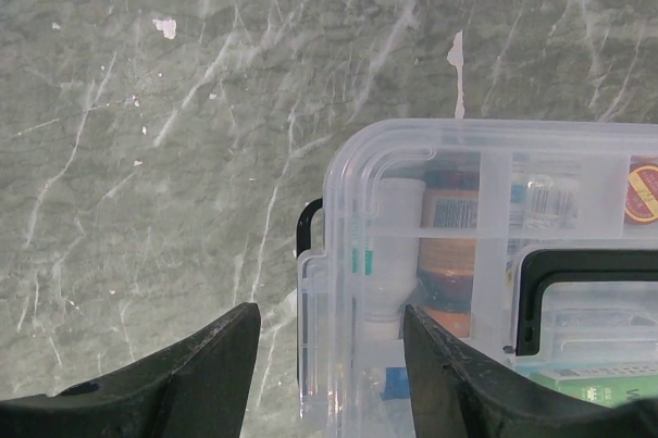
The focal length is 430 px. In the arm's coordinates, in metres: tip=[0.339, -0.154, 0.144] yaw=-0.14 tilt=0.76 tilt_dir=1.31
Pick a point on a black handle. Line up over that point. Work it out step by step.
Black handle: pixel (545, 266)
Where the gripper would land: (349, 314)
Offset right in the picture: about 0.070 m
Offset up in the picture: about 0.017 m
Picture right, in the arm's axes = (cos(yaw), sin(yaw)) = (cos(-0.14), sin(-0.14)) = (0.990, -0.140)
Picture up, in the arm's axes = (-sin(yaw), cos(yaw)) = (0.140, 0.990)
Move = offset right * picture right + offset up * picture up = 0.070 * (0.990, -0.140) + 0.017 * (0.140, 0.990) = (0.072, 0.007) m
New position = tip + move = (0.339, -0.154) + (0.072, 0.007) = (0.411, -0.147) m
Length of the move = sqrt(0.072^2 + 0.007^2) = 0.072 m
Lined up to begin with (within 0.02 m)? 0.072 >= 0.02, so no
